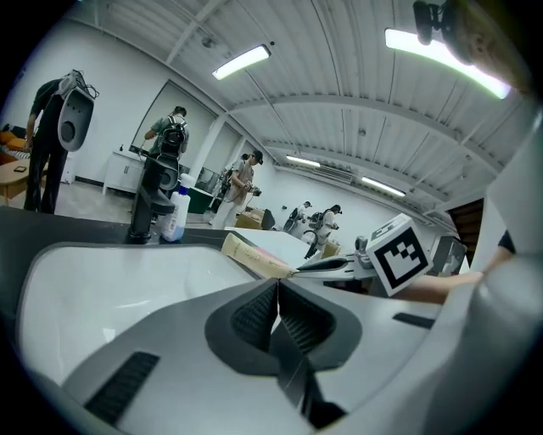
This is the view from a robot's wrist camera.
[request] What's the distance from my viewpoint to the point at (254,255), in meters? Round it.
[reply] 0.2
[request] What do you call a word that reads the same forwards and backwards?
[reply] A palindrome
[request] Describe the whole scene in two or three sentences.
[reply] A wide-angle view from a gripper shows its dark, ridged jaws in front of a pale surface, with a cube bearing a black-and-white pattern off to the right. Behind it is a large white room where several people are standing, some wearing backpacks. Bright strip lights hang from a beamed ceiling.
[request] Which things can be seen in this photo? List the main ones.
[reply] People, ceiling lights, a bottle, a marker cube, gripper jaws, a white cabinet
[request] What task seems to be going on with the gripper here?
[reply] Someone seems to be using a gripper to handle a pale, flat item at a work surface.
